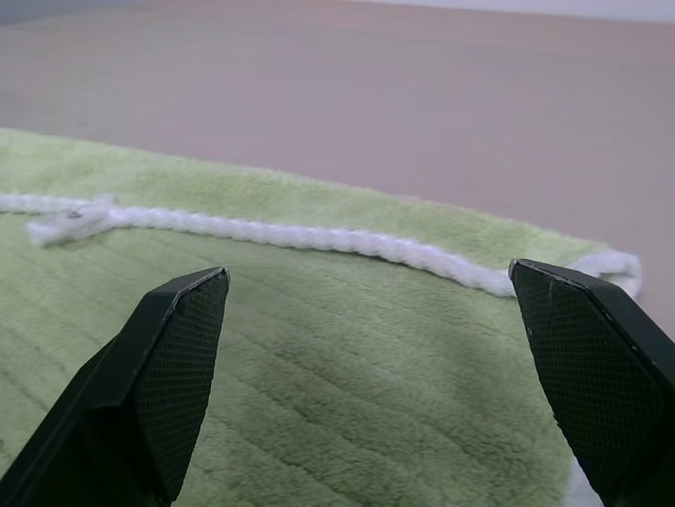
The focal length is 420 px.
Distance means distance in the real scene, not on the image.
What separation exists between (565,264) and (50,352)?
18.5 cm

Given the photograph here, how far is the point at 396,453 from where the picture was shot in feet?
0.350

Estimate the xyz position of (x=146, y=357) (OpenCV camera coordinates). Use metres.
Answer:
(-0.028, 0.016, 0.062)

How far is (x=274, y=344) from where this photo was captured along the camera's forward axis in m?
0.136

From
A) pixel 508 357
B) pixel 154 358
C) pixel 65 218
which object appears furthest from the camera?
pixel 65 218

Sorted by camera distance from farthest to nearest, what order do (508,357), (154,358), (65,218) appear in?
(65,218)
(508,357)
(154,358)

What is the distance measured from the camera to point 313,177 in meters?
0.223

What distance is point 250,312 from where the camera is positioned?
5.82 inches

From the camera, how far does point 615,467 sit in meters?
0.065

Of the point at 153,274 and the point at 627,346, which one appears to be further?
the point at 153,274

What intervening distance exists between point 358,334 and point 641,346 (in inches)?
3.37

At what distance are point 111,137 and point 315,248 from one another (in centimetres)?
19.5

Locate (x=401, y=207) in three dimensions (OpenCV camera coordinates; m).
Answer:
(0.030, -0.020, 0.182)

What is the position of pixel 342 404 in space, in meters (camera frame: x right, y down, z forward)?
(0.003, 0.043, 0.119)

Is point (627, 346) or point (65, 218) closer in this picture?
point (627, 346)

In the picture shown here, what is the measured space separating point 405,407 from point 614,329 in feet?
0.210

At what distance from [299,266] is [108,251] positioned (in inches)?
3.39

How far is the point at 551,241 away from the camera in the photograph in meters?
0.161

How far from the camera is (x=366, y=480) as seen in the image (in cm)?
10.2

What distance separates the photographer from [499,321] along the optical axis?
0.137m

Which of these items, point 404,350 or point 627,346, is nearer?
point 627,346

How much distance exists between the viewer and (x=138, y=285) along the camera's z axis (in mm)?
163

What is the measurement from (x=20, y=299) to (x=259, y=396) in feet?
0.368
